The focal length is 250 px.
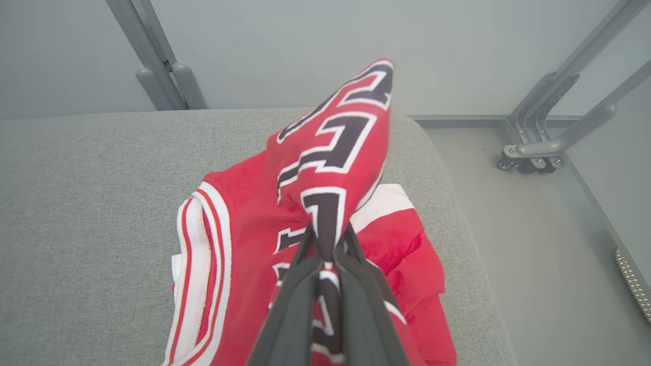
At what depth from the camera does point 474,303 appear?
0.733 ft

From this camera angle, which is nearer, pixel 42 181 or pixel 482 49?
pixel 42 181

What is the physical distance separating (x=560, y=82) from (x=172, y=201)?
90.0cm

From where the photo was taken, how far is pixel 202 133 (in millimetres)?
303

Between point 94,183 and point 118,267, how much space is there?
0.101 meters

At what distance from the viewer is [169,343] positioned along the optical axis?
187mm

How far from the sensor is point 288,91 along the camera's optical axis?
62.9cm

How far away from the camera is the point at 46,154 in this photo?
269 millimetres

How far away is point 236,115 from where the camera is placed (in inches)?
12.88

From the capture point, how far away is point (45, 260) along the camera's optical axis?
8.21 inches

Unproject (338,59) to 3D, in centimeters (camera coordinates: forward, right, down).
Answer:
(56.1, 3.0, -27.5)

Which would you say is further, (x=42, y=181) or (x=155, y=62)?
(x=155, y=62)

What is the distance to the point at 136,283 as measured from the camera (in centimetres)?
20.8

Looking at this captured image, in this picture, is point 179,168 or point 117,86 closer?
point 179,168

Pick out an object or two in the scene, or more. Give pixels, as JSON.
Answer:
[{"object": "garment", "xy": [326, 167]}]

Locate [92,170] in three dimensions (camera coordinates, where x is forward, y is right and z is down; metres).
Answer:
(0.261, -0.249, -0.012)

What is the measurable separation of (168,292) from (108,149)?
18.9 centimetres

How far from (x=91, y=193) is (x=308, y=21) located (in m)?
0.450
